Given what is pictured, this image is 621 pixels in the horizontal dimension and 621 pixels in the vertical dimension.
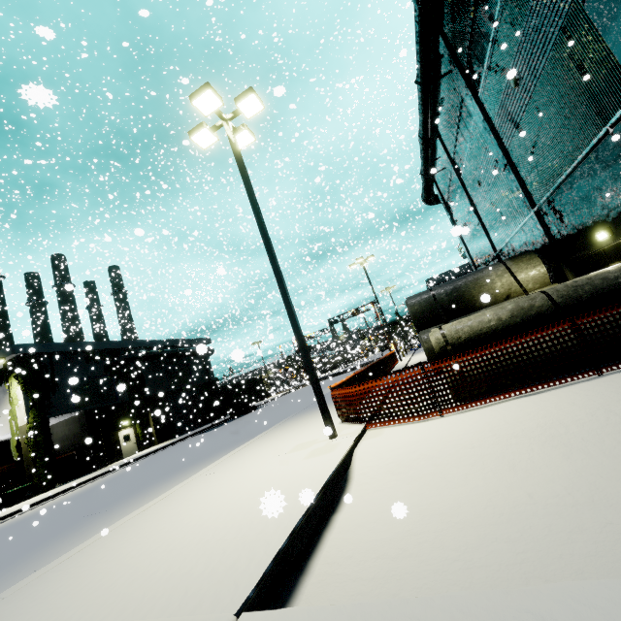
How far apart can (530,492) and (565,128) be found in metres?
11.0

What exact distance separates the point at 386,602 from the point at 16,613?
17.4 ft

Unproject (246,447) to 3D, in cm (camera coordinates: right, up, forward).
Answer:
(-222, -480, 1085)

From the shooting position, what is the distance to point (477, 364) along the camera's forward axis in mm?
6609

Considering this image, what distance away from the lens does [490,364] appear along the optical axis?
653 centimetres

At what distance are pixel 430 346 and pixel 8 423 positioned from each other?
30685mm

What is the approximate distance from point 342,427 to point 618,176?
10.1 meters

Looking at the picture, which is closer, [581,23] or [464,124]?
[581,23]

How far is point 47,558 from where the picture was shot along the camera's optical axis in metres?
7.12

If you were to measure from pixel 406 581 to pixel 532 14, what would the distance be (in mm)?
13738

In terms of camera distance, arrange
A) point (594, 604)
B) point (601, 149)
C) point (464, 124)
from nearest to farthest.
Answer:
1. point (594, 604)
2. point (601, 149)
3. point (464, 124)

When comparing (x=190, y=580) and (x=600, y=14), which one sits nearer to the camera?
(x=190, y=580)

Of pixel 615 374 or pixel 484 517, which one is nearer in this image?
pixel 484 517

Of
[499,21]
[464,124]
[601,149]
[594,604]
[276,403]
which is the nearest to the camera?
[594,604]

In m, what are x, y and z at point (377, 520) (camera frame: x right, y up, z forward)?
(0.92, -2.87, 4.24)

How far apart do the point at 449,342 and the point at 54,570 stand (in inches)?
359

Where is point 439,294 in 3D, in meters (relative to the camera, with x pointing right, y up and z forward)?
(5.82, 0.73, 14.06)

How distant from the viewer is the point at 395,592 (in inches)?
115

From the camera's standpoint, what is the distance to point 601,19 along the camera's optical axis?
6.73 meters

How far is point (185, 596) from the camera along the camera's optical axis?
3.15 m

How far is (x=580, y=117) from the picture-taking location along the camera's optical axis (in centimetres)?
875

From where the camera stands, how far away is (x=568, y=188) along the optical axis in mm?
10617

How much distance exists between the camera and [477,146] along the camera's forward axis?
655 inches
